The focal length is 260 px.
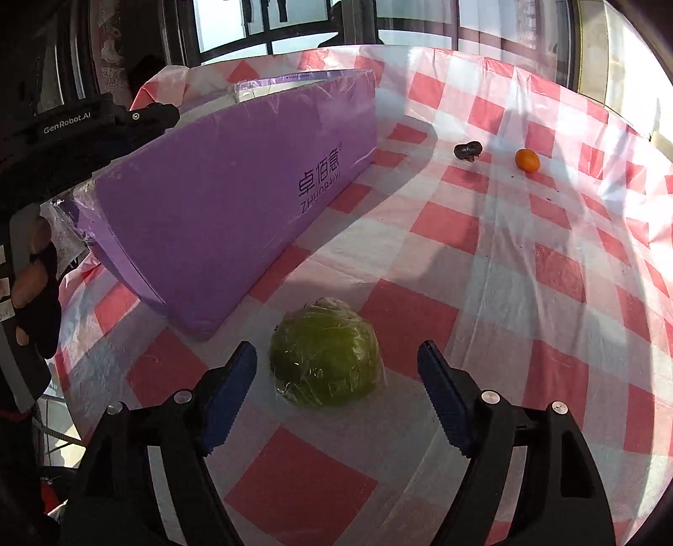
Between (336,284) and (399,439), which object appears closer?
(399,439)

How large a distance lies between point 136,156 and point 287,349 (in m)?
0.107

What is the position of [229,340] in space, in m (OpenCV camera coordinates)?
(-0.068, 0.038, 0.148)

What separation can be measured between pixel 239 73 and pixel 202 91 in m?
0.089

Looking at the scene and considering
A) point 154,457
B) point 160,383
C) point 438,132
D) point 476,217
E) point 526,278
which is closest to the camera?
point 154,457

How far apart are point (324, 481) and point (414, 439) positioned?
48 mm

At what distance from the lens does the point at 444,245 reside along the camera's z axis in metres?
0.191

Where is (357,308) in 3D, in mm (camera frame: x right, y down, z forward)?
(12, 18, 158)

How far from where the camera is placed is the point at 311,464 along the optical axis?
0.099 metres

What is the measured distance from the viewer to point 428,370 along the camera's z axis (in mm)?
97

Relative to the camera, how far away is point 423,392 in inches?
4.69

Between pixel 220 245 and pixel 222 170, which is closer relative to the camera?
pixel 222 170

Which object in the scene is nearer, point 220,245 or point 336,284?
point 220,245

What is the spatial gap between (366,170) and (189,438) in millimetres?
299

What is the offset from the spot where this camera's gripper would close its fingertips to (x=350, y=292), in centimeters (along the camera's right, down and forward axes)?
(0.6, -2.8, 3.8)

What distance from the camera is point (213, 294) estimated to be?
0.463 feet

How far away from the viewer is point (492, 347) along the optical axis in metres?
0.131

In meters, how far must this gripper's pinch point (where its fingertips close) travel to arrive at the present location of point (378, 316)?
0.036

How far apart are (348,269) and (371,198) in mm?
97

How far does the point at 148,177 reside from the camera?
0.081m

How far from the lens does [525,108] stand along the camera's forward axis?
0.271 metres

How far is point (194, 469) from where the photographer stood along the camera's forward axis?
0.137ft

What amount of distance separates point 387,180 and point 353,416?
0.776 ft

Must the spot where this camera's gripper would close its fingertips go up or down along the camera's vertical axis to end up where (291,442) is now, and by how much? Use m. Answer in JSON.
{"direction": "down", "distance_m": 0.043}

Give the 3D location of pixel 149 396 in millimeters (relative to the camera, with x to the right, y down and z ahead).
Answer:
(-122, 76, 122)

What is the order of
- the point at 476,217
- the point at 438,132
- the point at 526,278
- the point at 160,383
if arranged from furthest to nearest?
the point at 438,132 → the point at 476,217 → the point at 526,278 → the point at 160,383

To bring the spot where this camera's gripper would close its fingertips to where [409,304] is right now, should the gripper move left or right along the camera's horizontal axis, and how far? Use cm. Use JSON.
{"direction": "right", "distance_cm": 4.3}
